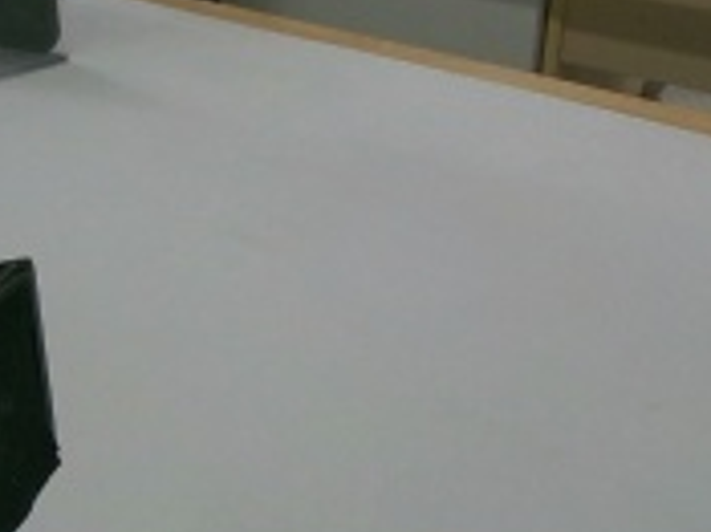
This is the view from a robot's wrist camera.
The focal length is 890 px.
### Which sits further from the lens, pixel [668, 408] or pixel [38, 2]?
Pixel [38, 2].

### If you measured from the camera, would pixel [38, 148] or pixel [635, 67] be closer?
Pixel [38, 148].

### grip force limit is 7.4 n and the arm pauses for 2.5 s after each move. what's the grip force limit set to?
the grip force limit is 7.4 n.

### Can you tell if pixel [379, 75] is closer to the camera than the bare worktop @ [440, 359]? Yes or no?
No.

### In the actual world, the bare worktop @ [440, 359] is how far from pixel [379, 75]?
10.4 inches.

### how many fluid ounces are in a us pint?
there are 16 us fluid ounces in a us pint.

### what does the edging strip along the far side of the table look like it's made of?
it looks like it's made of light-coloured wood.

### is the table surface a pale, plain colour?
yes, it's a plain pale grey or whitish surface.

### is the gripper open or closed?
it looks open, since the dark parts at the left edge are well apart with a clear gap between them.

